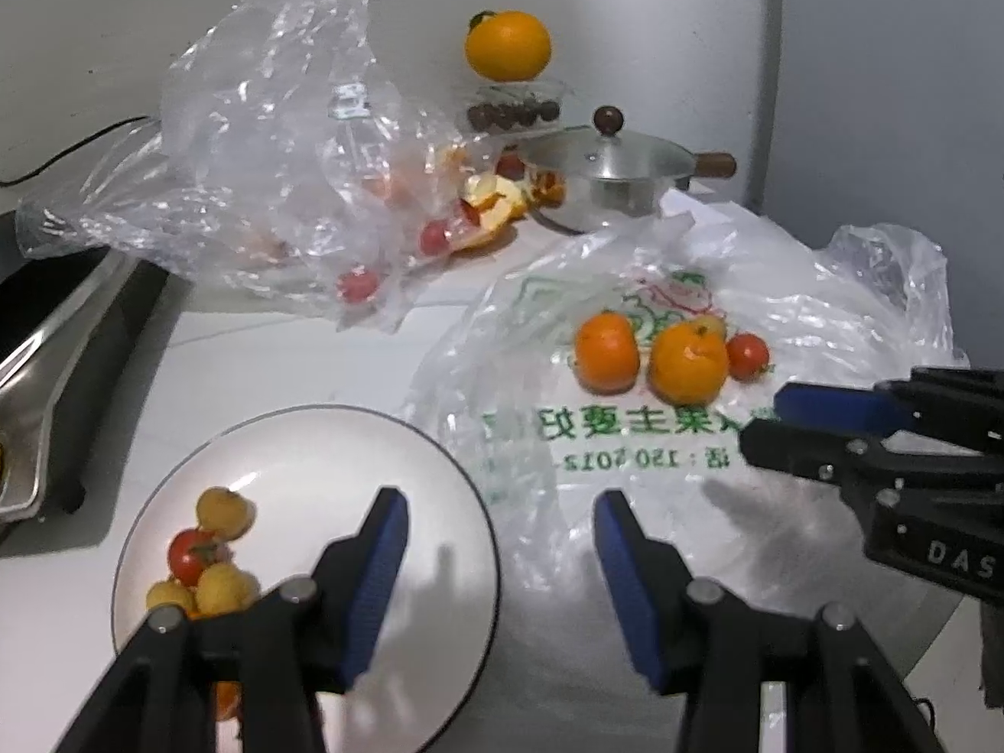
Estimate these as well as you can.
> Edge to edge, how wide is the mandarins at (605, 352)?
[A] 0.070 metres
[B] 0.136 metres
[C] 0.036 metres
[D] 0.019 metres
C
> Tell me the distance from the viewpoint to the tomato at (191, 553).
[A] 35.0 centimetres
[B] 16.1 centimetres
B
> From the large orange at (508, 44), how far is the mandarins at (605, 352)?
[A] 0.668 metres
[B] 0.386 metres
B
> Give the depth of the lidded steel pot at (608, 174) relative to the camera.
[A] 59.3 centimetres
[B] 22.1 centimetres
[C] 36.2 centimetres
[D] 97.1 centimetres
C
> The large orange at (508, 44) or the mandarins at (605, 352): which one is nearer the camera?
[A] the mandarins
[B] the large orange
A
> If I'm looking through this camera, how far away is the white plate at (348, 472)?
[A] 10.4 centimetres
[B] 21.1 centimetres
B
